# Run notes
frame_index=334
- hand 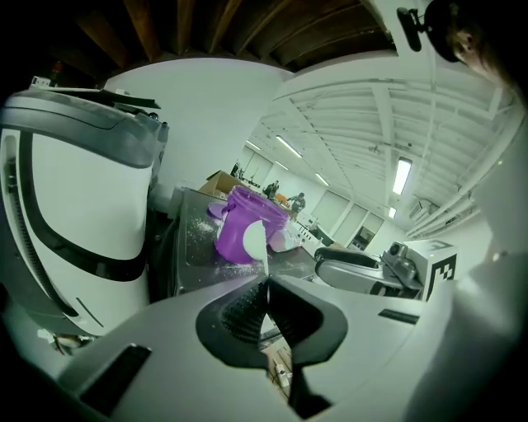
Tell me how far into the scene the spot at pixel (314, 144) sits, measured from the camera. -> 9.5 feet
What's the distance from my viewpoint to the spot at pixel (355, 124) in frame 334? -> 5.0 feet
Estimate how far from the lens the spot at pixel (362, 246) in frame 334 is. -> 13.7 feet
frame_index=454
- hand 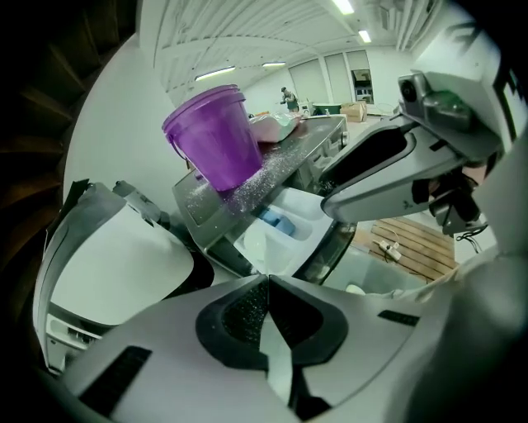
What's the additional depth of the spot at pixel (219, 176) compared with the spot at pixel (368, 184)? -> 0.5 feet
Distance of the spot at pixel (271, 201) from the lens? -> 0.8 feet
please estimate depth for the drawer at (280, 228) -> 0.7 feet
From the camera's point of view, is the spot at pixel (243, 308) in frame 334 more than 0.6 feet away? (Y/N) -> N
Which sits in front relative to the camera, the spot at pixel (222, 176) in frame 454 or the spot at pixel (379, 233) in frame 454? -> the spot at pixel (222, 176) in frame 454
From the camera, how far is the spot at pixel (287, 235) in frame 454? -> 0.7 feet
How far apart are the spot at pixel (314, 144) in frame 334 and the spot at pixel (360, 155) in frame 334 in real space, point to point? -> 4.0 feet
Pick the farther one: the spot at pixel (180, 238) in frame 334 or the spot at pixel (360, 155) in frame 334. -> the spot at pixel (360, 155) in frame 334
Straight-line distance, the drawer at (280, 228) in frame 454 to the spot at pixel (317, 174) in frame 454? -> 0.5 feet
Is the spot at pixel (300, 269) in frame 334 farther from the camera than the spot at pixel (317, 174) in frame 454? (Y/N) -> Y
